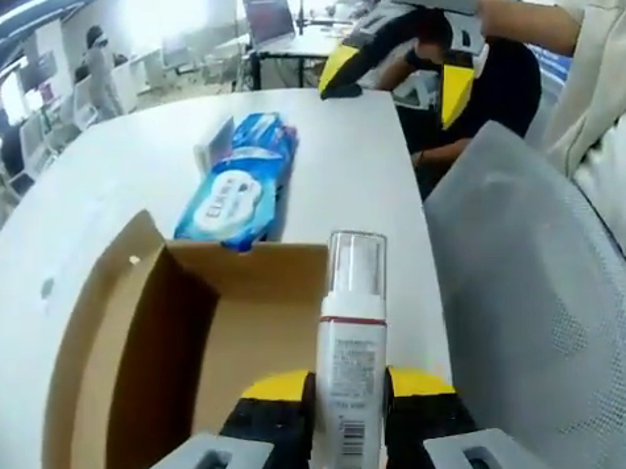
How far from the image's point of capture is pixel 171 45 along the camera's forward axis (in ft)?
10.801

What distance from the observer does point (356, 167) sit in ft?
1.439

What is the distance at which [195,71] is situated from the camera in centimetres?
367.2

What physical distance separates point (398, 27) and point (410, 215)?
0.814 ft

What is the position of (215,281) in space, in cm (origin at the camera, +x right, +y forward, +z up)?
(-9.9, 26.5, -4.6)

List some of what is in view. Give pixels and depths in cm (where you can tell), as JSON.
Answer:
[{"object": "blue wipes pack", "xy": [237, 186], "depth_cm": 36.0}, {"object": "white counter", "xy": [352, 157], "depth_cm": 46.1}, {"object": "clear bottle", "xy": [352, 368]}, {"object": "plain brown cardboard shoe box", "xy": [168, 328], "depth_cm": 21.8}]

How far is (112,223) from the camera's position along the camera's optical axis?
0.392 meters

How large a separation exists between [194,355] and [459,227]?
0.336 m

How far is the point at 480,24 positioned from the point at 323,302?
24.4 cm

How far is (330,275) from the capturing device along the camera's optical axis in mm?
122

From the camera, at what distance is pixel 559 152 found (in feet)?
0.631

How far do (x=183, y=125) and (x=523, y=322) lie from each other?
771 mm

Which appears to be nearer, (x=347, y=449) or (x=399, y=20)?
(x=347, y=449)

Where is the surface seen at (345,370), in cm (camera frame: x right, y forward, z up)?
(1.1, 9.6, -5.2)

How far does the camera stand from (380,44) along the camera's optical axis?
17.1 cm

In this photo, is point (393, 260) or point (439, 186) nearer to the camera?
point (393, 260)

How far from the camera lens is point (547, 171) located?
0.201m

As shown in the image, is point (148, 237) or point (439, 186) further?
point (439, 186)
